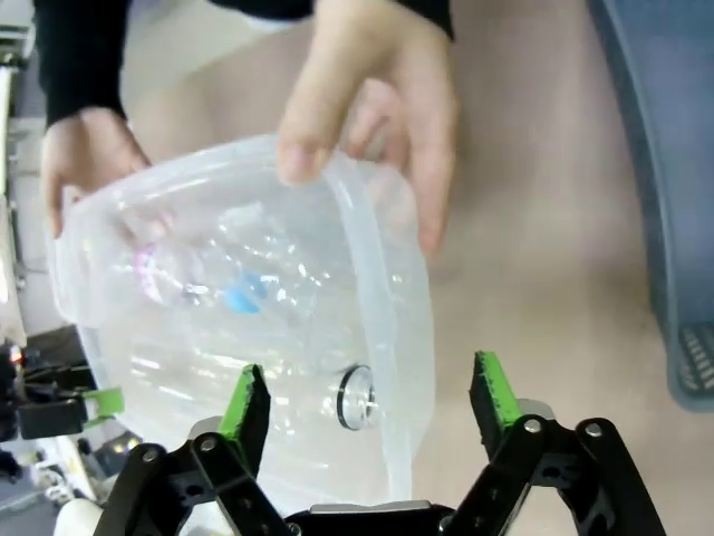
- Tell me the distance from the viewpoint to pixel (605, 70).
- Roughly 23.9 cm from the viewpoint.
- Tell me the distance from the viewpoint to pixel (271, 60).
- Roughly 38.6 cm from the viewpoint.
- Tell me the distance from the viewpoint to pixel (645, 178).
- Roughly 23.8 cm from the viewpoint.
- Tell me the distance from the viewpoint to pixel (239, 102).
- Roughly 41.8 cm from the viewpoint.
